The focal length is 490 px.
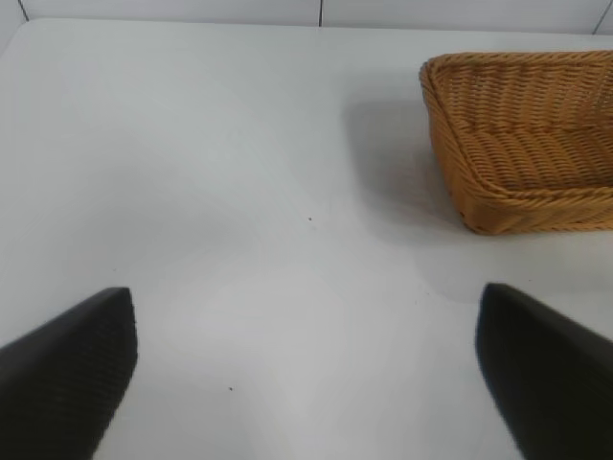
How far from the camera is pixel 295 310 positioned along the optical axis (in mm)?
404

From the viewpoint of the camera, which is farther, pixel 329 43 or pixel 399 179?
pixel 329 43

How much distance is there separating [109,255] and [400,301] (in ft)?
0.822

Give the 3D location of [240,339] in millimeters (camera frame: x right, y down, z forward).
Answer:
(-55, 95, 383)

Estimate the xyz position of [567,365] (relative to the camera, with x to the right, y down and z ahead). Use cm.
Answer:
(4.5, 2.6, 8.8)

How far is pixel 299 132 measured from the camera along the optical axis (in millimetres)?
543

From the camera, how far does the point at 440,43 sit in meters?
0.678

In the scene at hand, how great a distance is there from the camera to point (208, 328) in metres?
0.387

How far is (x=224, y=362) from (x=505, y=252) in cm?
26.9

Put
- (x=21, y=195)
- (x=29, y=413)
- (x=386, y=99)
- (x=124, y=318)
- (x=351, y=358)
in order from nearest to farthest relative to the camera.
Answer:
1. (x=29, y=413)
2. (x=124, y=318)
3. (x=351, y=358)
4. (x=21, y=195)
5. (x=386, y=99)

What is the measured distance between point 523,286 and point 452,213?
0.094 metres

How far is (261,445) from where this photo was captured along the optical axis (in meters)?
0.334

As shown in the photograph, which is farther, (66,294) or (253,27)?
(253,27)

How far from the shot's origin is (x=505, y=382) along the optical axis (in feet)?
0.364

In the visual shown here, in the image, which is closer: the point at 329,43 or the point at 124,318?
the point at 124,318

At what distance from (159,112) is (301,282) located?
26.4 cm

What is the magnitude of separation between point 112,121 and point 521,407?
518 millimetres

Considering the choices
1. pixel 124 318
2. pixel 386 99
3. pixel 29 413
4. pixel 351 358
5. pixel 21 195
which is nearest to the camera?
pixel 29 413

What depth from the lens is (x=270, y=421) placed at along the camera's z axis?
1.133 feet

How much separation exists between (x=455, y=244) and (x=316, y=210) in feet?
0.437

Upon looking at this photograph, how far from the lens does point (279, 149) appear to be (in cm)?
52.3

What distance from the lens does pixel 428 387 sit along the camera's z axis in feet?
1.213

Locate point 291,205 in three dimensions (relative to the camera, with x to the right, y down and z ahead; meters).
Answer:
(-0.020, -0.011, 0.476)
